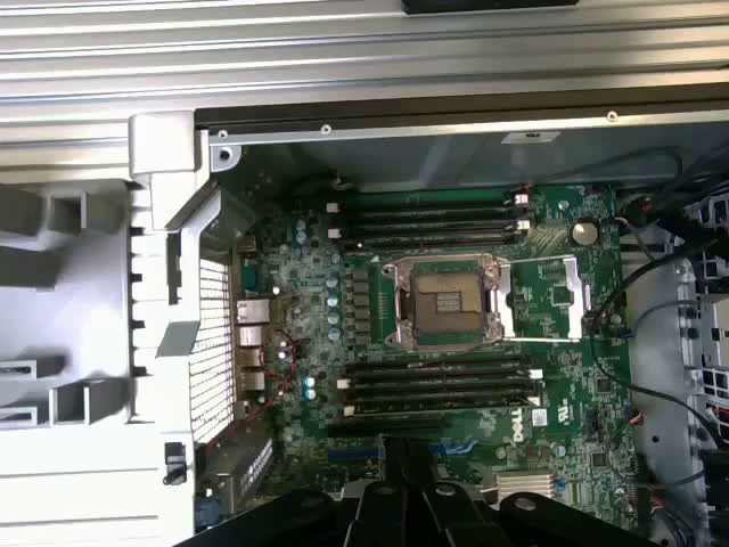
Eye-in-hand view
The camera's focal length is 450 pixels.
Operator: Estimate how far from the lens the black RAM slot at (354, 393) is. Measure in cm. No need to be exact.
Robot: 35 cm
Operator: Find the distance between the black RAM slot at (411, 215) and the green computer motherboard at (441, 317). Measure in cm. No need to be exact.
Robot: 9 cm
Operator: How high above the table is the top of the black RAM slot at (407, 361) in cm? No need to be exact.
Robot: 2 cm
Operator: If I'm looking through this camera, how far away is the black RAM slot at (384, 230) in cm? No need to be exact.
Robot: 36 cm
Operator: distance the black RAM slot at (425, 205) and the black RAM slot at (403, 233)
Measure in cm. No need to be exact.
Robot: 3 cm
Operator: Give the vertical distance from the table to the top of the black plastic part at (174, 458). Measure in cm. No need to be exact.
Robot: 17 cm
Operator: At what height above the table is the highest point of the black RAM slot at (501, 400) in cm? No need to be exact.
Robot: 3 cm
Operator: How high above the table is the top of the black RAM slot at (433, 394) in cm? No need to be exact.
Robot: 3 cm
